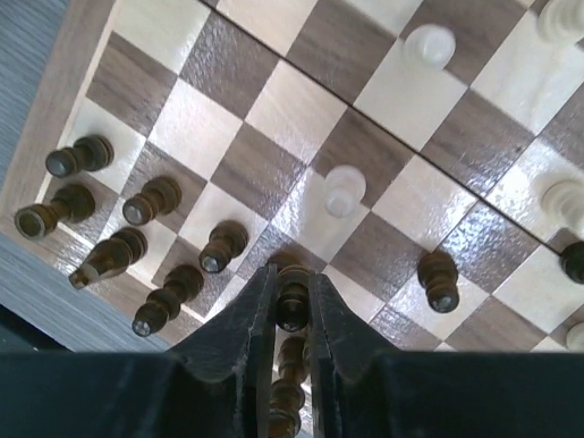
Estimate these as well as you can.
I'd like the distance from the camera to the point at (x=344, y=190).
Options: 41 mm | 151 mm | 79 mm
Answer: 151 mm
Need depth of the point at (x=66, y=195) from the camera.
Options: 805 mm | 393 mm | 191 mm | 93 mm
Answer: 191 mm
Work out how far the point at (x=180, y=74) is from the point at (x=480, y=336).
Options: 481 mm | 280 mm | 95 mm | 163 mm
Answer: 163 mm
